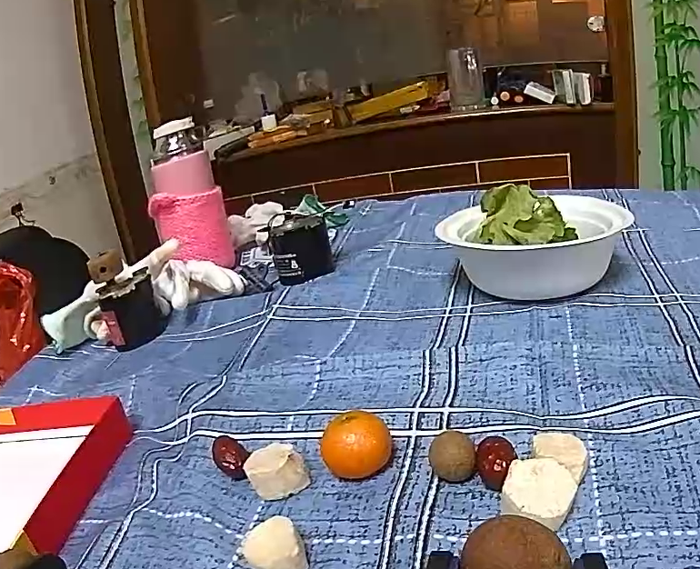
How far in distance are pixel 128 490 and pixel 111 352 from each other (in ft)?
0.824

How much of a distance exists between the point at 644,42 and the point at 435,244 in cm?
95.9

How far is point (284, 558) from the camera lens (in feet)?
0.657

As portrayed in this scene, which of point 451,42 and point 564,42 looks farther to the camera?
point 451,42

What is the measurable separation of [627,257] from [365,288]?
0.738 ft

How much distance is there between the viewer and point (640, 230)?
492mm

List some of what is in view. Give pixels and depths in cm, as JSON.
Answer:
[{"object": "pink bottle", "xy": [189, 208], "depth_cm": 59.7}]

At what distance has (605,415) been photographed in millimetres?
247

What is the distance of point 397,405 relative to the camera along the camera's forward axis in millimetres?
298

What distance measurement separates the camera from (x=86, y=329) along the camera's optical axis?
545mm

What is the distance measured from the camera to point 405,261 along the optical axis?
52.2cm

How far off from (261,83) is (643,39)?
1.021m

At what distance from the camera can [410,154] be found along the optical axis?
126.4cm

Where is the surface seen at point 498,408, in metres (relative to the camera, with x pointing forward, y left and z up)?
(0.275, -0.076, -0.063)

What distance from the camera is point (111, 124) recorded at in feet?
5.462

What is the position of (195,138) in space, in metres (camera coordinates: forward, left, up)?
(0.607, 0.181, 0.169)

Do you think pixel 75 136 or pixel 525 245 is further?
pixel 75 136

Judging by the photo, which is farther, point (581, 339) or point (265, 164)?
point (265, 164)
